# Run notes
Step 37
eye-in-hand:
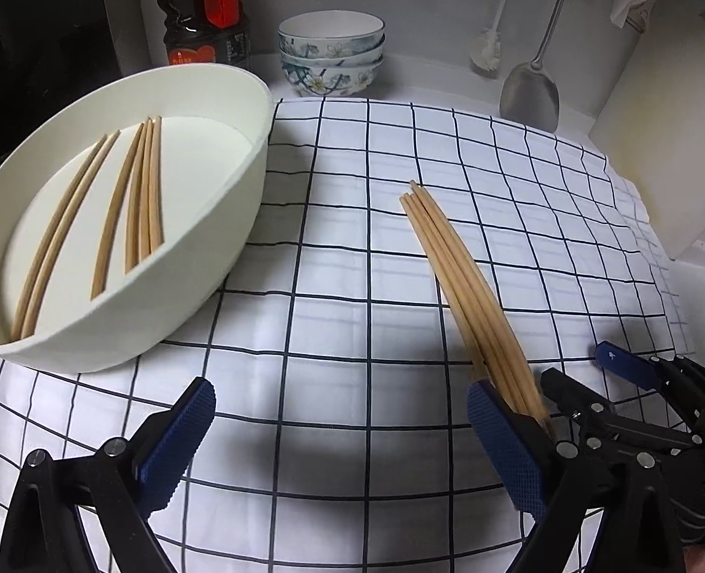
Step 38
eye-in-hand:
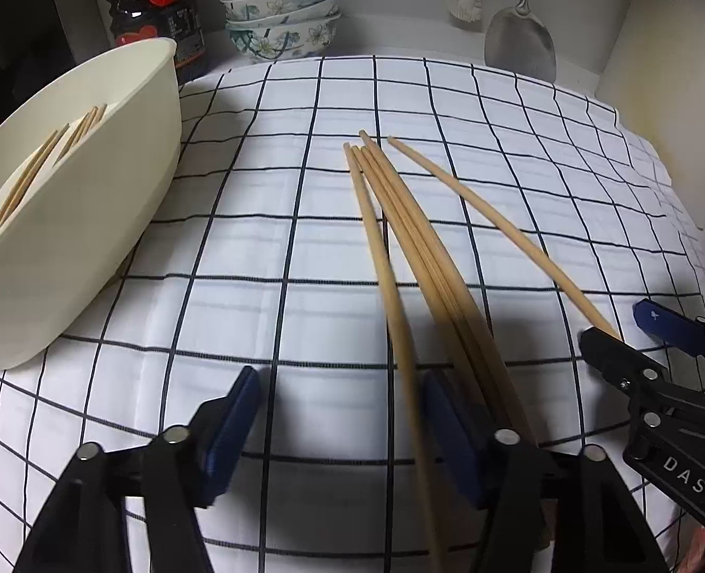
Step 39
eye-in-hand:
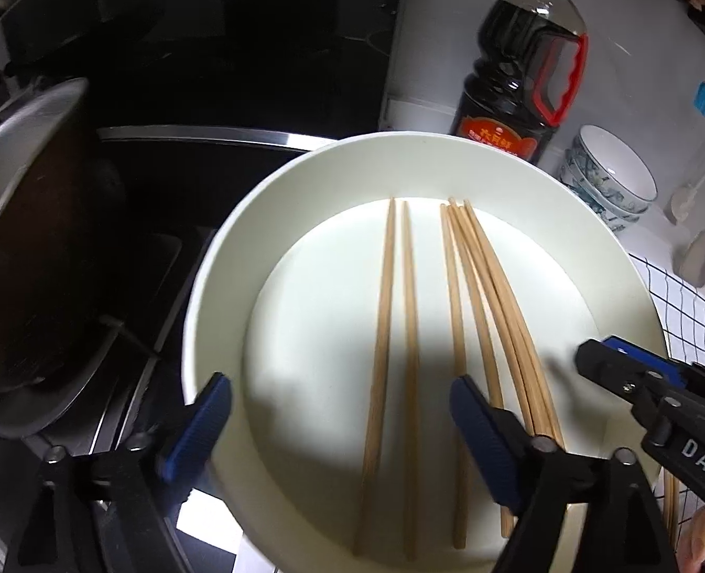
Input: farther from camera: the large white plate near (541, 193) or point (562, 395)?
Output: The large white plate near (541, 193)
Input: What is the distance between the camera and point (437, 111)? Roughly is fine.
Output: 33 centimetres
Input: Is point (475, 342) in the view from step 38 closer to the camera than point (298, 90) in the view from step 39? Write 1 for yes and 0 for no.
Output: 1
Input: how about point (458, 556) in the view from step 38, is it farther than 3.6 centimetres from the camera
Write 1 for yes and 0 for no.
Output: 1
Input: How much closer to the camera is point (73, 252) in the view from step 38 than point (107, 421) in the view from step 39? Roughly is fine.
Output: 5 centimetres
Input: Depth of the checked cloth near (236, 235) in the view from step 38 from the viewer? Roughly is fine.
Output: 16 centimetres
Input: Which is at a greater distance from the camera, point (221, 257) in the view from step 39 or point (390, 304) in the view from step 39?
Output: Point (390, 304) in the view from step 39
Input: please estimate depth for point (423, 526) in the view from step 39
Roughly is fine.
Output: 13 centimetres
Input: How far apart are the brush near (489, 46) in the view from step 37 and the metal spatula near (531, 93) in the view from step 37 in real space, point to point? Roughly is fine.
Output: 9 centimetres
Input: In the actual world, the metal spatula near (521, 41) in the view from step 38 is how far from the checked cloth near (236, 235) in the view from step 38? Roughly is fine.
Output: 34 centimetres
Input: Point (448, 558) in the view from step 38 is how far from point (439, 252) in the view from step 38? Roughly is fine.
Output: 14 centimetres
